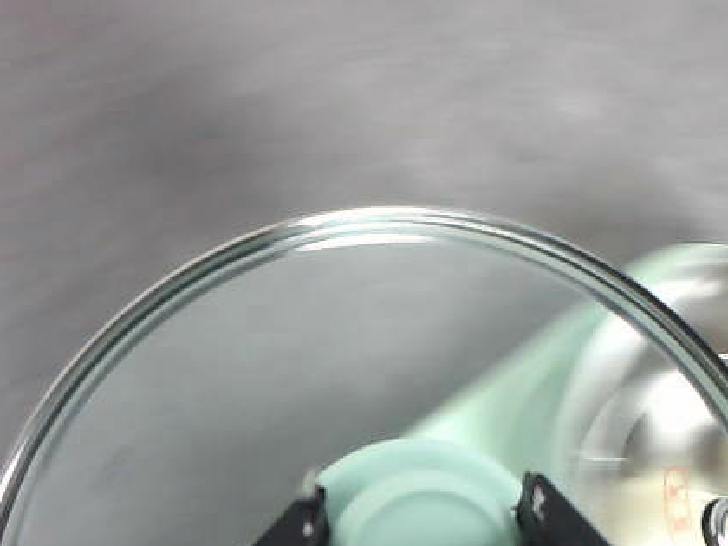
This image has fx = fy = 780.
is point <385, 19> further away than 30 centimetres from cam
Yes.
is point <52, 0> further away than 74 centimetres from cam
No.
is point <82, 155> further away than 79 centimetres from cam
No.
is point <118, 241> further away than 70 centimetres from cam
No.
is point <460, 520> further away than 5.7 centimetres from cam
Yes.
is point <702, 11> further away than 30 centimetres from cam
Yes.
